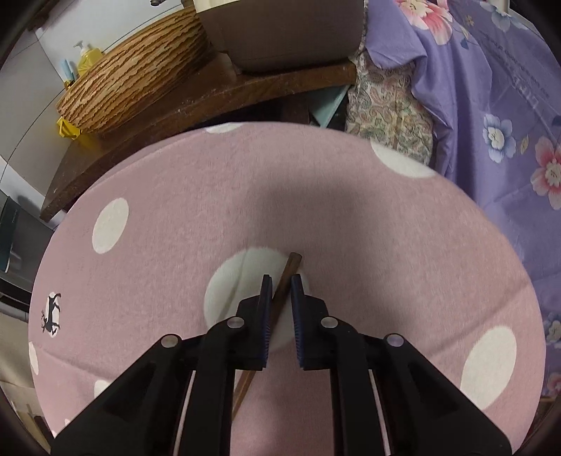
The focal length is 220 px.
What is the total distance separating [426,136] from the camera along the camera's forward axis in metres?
0.32

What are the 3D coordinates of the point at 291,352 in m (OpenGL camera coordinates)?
(0.006, -0.073, -0.110)

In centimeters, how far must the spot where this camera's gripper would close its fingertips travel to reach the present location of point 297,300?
3.3

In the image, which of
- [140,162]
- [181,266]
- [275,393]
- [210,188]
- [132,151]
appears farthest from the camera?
[132,151]

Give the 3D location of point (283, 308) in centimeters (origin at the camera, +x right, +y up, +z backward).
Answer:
(0.2, -4.9, -12.2)

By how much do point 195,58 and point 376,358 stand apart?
1.537ft

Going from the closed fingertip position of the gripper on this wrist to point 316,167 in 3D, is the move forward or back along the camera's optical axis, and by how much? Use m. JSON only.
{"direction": "forward", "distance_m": 0.032}

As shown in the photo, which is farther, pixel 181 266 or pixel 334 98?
pixel 334 98

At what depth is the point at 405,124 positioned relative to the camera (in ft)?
1.05

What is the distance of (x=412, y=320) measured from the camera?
104 millimetres

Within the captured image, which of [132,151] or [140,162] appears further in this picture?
[132,151]

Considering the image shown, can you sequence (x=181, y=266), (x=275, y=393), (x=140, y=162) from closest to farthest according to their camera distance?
(x=275, y=393), (x=181, y=266), (x=140, y=162)

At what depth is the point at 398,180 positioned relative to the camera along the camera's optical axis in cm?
14.5

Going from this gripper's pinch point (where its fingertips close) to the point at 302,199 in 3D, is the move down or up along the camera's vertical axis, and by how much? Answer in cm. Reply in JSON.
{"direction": "up", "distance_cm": 5.6}

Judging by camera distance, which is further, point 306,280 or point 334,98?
point 334,98

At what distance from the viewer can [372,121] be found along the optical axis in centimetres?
33.3

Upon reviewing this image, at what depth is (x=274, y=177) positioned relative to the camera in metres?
0.16

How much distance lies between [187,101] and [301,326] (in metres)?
0.32

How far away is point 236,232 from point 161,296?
76 mm

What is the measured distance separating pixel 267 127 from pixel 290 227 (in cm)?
11.0

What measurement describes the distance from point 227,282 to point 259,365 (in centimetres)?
7.6

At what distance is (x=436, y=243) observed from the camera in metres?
0.12

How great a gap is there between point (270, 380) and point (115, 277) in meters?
0.16

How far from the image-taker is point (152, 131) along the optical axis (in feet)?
0.85

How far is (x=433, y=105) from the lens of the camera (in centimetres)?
24.7

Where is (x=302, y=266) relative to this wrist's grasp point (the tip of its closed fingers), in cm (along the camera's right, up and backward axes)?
(1.2, 1.2, -0.2)

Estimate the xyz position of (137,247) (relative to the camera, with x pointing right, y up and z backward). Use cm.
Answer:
(-12.8, -1.8, -16.1)
